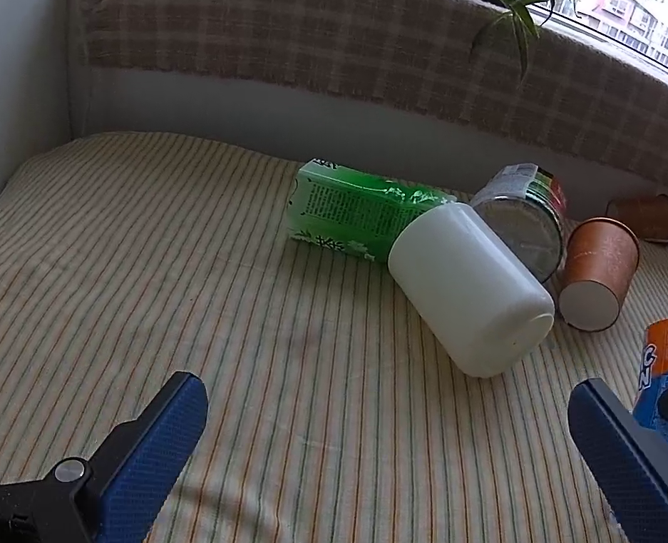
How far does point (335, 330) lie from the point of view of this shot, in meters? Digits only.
0.277
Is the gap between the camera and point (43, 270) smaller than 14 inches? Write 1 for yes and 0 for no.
1
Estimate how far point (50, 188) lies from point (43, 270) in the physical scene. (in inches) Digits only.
4.5
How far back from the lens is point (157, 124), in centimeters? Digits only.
45.9
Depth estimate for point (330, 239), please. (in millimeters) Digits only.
318
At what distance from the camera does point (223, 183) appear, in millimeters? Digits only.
380
